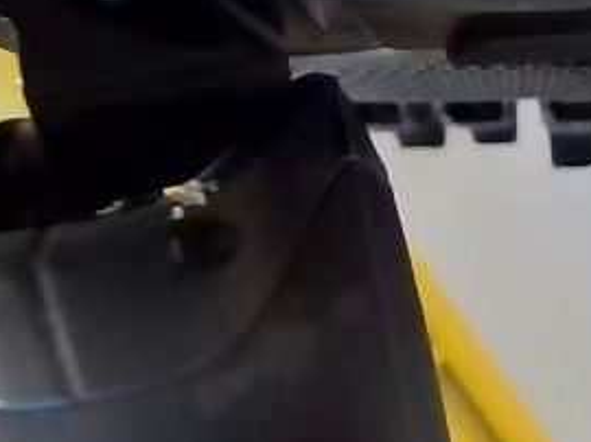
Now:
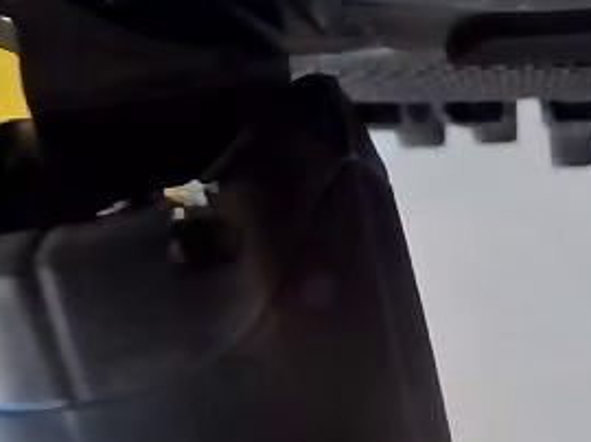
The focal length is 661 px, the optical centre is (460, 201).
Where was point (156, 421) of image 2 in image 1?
on the gripper
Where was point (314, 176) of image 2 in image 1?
on the gripper
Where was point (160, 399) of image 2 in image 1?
on the gripper
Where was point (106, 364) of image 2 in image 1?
on the gripper
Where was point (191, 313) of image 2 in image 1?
on the gripper
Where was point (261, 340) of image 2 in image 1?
on the gripper
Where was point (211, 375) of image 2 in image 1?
on the gripper
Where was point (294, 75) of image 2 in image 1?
on the gripper
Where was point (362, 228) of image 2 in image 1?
on the gripper
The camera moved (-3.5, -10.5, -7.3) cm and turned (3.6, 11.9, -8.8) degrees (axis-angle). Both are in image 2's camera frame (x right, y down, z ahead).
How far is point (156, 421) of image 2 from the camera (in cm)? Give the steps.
Match in image 1: it moves with the camera, so can't triangulate
Estimated depth: about 5.4 cm
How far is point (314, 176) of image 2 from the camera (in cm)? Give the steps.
Match in image 1: it moves with the camera, so can't triangulate
Estimated depth: about 6.0 cm
